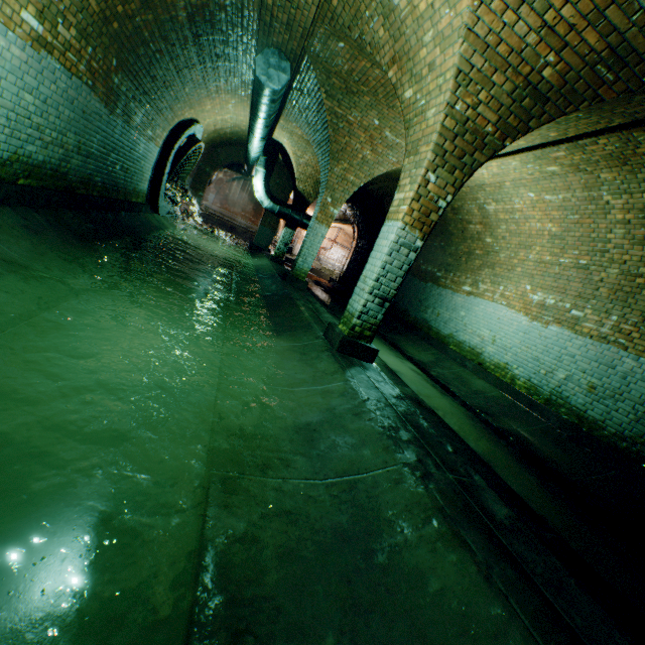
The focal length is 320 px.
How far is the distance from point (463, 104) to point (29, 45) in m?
4.90

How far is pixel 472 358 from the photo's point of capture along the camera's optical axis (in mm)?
8750

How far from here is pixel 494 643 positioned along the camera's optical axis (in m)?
1.33

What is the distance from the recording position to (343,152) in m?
7.91

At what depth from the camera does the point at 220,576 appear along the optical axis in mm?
1392

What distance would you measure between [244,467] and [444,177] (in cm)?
390

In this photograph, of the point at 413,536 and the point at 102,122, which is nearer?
the point at 413,536

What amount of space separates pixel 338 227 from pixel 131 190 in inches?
1054

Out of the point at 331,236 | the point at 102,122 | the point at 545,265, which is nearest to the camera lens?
the point at 102,122

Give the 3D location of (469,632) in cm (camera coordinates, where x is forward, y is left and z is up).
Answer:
(137, -62, -132)

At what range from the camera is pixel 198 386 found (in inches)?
117

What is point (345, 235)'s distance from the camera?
33594mm

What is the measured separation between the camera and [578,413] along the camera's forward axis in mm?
6047

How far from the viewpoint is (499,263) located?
881 centimetres

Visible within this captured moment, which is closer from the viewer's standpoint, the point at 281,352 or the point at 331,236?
the point at 281,352

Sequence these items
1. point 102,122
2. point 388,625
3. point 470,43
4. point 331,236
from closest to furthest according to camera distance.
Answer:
point 388,625, point 470,43, point 102,122, point 331,236

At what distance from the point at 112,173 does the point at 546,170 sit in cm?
885

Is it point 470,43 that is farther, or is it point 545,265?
point 545,265

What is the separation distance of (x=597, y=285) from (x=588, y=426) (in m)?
2.75

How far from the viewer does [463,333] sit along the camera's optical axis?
936cm

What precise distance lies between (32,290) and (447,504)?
12.8 ft

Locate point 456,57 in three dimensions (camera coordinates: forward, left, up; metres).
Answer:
(3.30, -1.37, 2.71)

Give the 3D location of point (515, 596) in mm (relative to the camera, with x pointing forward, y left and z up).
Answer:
(1545, -925, -1311)
